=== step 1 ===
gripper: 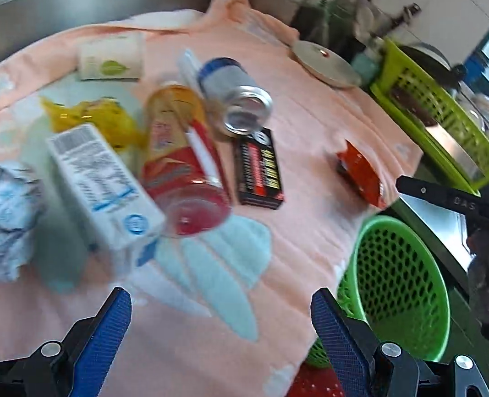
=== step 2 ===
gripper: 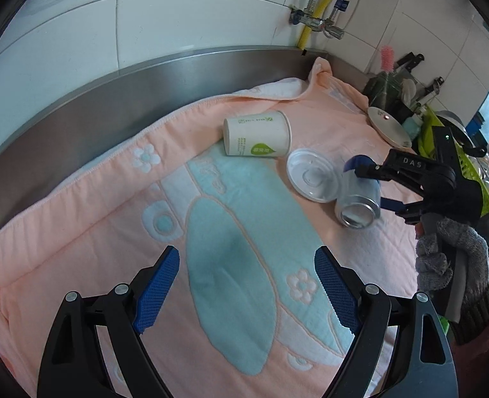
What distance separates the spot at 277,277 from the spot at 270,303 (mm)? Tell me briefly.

Around 30 mm, point to point.

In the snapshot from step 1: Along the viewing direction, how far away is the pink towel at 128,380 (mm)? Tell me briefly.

Depth: 154 mm.

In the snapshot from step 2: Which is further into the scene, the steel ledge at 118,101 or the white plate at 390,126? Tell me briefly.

The white plate, it's more distant.

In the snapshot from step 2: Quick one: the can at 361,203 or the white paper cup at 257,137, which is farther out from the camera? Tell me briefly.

The white paper cup, I'd say.

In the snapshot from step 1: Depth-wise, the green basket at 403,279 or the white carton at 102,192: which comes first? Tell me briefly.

That would be the white carton.

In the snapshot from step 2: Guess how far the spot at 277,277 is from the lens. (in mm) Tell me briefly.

Roughly 202 mm from the viewpoint.

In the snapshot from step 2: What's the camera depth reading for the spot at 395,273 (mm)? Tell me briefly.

The spot at 395,273 sits about 228 mm away.

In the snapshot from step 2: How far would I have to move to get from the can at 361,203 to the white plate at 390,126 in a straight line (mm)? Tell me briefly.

Around 503 mm.

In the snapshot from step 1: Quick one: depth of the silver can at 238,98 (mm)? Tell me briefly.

It's roughly 270 mm from the lens.

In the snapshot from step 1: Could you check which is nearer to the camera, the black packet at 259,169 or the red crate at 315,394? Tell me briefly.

The black packet is nearer the lens.

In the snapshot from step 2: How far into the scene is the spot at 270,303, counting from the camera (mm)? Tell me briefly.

The depth is 185 mm.

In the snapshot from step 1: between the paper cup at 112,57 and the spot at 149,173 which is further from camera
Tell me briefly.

The paper cup at 112,57 is further.

